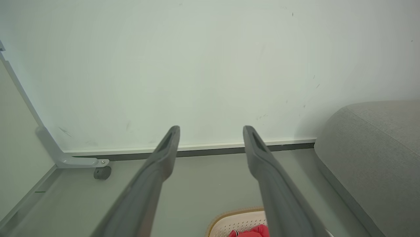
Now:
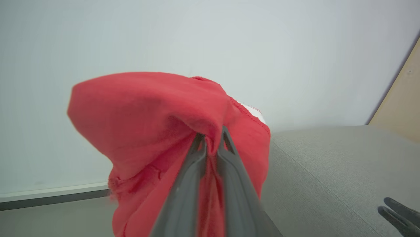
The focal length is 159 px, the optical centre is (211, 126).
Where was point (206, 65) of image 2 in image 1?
[277, 40]
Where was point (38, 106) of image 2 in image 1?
[150, 89]
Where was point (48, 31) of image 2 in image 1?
[156, 32]
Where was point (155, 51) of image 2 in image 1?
[231, 34]
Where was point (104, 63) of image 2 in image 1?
[193, 51]
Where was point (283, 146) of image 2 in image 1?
[363, 115]
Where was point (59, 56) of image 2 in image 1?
[163, 50]
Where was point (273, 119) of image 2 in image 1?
[351, 90]
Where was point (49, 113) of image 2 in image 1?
[157, 94]
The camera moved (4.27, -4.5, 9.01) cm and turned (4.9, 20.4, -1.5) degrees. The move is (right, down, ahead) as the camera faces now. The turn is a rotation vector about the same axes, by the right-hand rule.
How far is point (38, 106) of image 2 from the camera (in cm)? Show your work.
In image 1: (150, 89)
Lens distortion: too large to triangulate
Estimated depth ≈ 39.1 cm
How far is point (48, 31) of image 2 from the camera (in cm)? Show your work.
In image 1: (156, 32)
Lens distortion: too large to triangulate
Estimated depth ≈ 33.1 cm
